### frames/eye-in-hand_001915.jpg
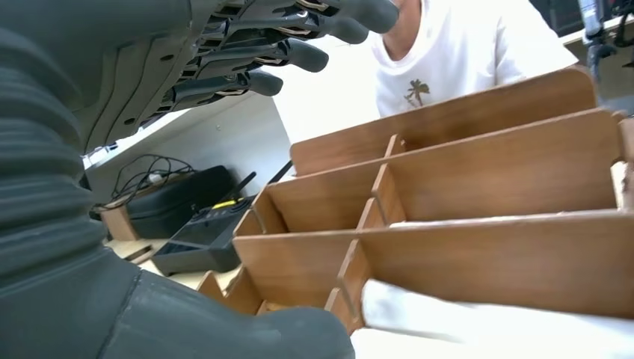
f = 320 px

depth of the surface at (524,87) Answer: 15.3 cm
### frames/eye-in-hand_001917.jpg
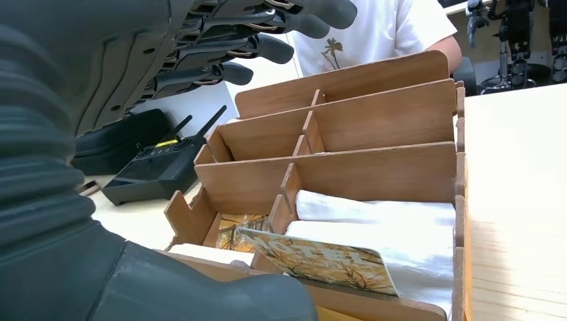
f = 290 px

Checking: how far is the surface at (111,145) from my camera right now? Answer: 69.1 cm
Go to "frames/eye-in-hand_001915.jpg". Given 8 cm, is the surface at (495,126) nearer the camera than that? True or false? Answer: false
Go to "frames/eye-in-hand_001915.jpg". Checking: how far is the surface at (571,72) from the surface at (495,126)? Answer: 3.7 cm
